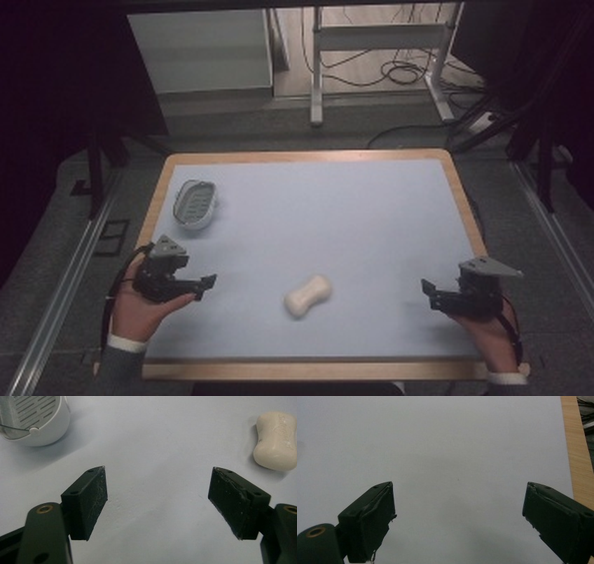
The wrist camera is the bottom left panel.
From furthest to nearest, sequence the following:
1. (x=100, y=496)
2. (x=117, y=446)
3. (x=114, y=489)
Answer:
(x=117, y=446), (x=114, y=489), (x=100, y=496)

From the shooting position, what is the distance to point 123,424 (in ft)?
0.764

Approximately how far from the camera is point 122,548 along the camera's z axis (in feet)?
0.538

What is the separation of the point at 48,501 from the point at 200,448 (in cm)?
21.2

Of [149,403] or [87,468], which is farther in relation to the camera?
[149,403]

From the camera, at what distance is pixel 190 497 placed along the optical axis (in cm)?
19.0

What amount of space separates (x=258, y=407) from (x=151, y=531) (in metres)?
0.278

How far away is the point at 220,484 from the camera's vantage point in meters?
0.095

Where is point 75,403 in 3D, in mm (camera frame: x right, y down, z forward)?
(-118, -125, 246)

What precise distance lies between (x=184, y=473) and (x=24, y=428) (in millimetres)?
213

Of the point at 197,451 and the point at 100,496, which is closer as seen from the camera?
the point at 100,496

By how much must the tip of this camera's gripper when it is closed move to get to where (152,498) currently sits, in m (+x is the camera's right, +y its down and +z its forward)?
(0.000, 0.027, 0.080)

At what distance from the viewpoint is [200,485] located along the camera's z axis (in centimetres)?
19.8

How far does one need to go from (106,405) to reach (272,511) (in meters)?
0.257

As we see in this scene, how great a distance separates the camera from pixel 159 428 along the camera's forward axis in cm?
23.3

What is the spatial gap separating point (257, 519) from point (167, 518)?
0.371ft

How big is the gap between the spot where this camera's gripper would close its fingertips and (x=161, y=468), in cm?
9.9

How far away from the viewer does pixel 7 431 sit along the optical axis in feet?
0.604

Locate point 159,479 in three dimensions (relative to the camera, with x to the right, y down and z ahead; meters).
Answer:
(0.015, -0.002, 0.199)

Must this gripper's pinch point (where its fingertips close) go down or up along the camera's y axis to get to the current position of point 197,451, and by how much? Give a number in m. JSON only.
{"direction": "up", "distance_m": 0.036}

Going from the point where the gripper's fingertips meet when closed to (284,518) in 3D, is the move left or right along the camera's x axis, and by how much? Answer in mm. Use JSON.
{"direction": "right", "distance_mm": 51}

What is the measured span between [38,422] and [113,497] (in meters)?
0.132

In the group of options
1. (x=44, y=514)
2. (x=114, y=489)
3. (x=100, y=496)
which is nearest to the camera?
(x=44, y=514)

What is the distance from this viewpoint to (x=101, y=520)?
0.175 meters

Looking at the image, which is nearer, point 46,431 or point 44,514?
point 44,514

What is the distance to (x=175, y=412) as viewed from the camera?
0.811 feet

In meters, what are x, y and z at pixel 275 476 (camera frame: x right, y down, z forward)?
(0.176, -0.006, 0.208)
